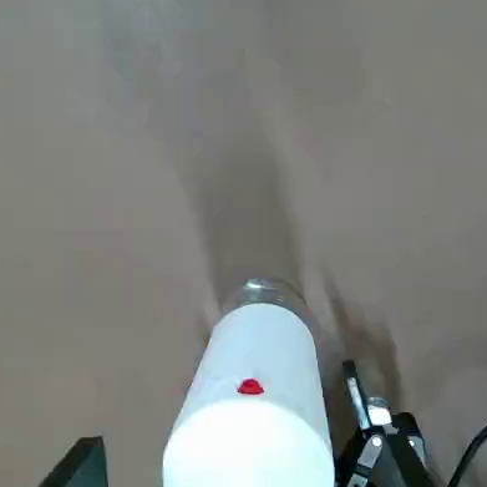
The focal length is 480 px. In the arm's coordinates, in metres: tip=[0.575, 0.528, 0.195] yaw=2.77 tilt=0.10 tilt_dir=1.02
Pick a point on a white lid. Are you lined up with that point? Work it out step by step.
White lid: at (249, 416)
Going straight down, the gripper lands at: (247, 438)
Error right in the image: about 0.001 m
Error up in the image: about 0.011 m
Image right, in the arm's axes = (cos(yaw), sin(yaw)) = (cos(2.77), sin(2.77)) = (-0.932, 0.363)
Image up, in the arm's axes = (-sin(yaw), cos(yaw)) = (-0.363, -0.932)
Move = error right * image right + error up * image up = 0.001 * (-0.932, 0.363) + 0.011 * (-0.363, -0.932) = (-0.005, -0.010) m
Target = tip + move = (0.575, 0.528) + (-0.005, -0.010) = (0.570, 0.518) m
Distance to move = sqrt((-0.005)^2 + (-0.010)^2) = 0.011 m
Lined up (within 0.02 m)? 0.011 < 0.02, so yes
